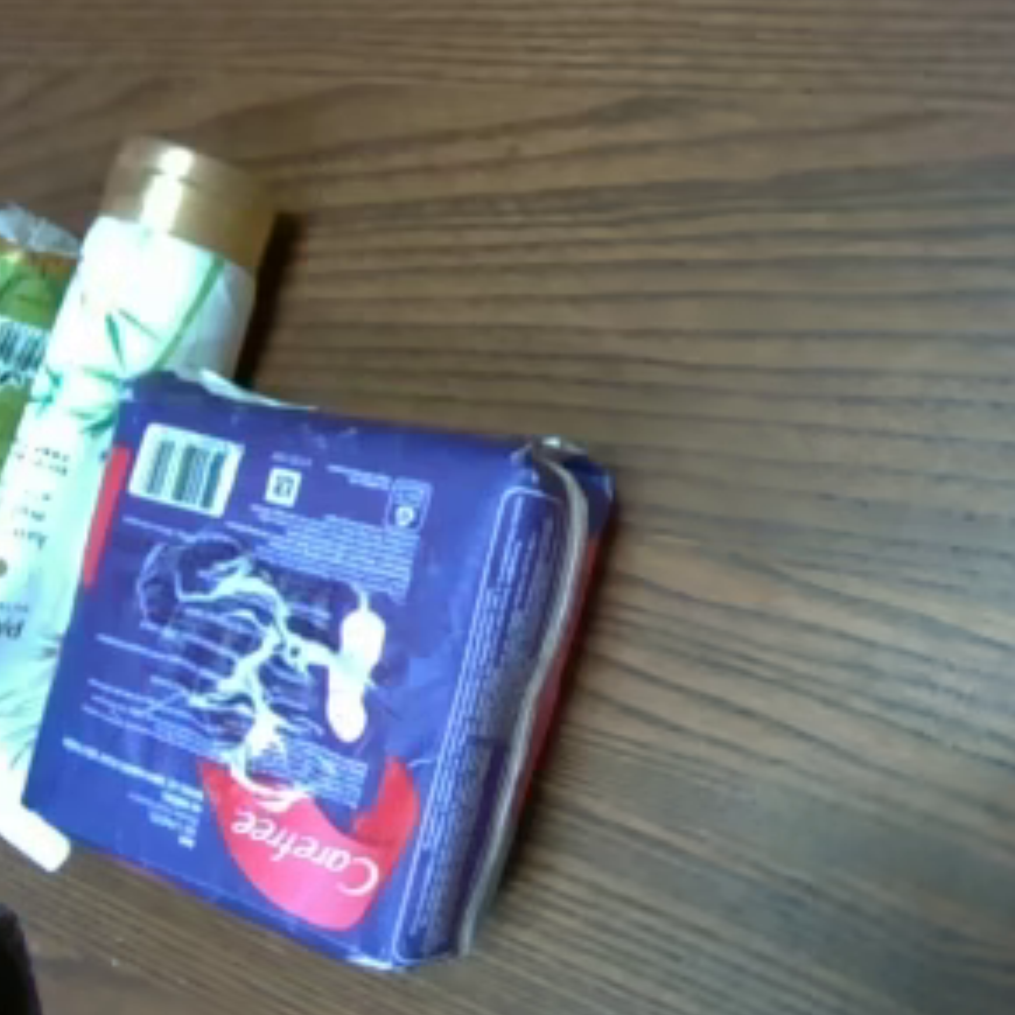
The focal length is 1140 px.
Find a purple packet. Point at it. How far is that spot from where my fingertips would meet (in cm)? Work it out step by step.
Where the fingertips would meet: at (575, 972), depth ≈ 9.5 cm
Purple packet: at (334, 561), depth ≈ 26.3 cm
Ahead = object depth − fingertip depth = 26.3 − 9.5 = 16.8 cm
Right of the fingertips ≈ -5.6 cm
Down from the fingertips ≈ -3.3 cm
Total distance = √(ahead² + right² + down²) = √(16.8² + (-5.6)² + (-3.3)²) = 18.0 cm
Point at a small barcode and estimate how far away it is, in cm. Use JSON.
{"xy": [187, 467], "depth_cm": 28.2}
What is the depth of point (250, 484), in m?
0.274
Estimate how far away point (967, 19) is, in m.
0.284
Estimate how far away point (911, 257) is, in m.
0.281
